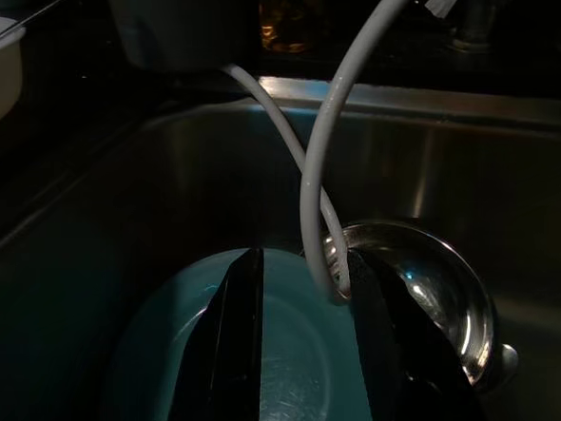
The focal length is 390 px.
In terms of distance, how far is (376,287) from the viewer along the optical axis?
0.09 m

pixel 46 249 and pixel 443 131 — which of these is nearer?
pixel 46 249

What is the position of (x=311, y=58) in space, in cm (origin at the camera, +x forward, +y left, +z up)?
(32.9, -2.6, 13.2)

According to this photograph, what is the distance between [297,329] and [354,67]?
202 mm

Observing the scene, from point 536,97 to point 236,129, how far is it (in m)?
0.23

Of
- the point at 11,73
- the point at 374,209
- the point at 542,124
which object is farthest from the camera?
the point at 374,209

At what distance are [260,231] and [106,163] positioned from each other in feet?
0.56

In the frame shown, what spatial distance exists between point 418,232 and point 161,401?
261 millimetres

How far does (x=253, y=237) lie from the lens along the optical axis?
406 mm

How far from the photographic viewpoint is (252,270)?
95mm

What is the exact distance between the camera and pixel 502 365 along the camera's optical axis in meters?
0.33

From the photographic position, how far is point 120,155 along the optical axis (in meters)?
0.29

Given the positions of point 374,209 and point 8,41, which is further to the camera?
point 374,209

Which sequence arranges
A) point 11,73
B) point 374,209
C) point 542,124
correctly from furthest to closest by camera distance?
1. point 374,209
2. point 542,124
3. point 11,73

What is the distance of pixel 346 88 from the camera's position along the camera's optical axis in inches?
7.77

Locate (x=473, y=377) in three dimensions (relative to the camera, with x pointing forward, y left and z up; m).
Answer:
(0.295, -0.147, -0.127)

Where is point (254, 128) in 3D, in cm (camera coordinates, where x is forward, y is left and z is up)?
(33.3, 2.3, 7.1)

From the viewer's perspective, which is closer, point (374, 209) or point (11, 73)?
point (11, 73)

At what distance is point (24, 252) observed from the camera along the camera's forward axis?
225 millimetres

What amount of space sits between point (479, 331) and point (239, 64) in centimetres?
30.1

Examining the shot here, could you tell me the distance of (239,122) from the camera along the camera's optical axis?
331mm

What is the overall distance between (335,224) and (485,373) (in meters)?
0.16

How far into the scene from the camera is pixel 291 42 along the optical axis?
1.103ft
